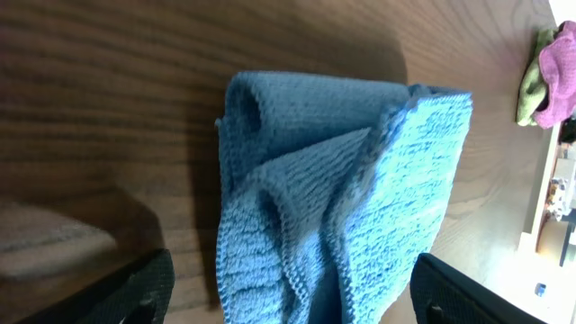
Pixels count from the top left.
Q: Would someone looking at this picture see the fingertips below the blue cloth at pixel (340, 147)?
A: yes
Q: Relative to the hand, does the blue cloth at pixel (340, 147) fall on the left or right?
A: right
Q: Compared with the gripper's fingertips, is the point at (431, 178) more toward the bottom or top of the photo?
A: top
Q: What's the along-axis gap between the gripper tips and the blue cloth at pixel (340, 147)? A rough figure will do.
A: about 2 cm
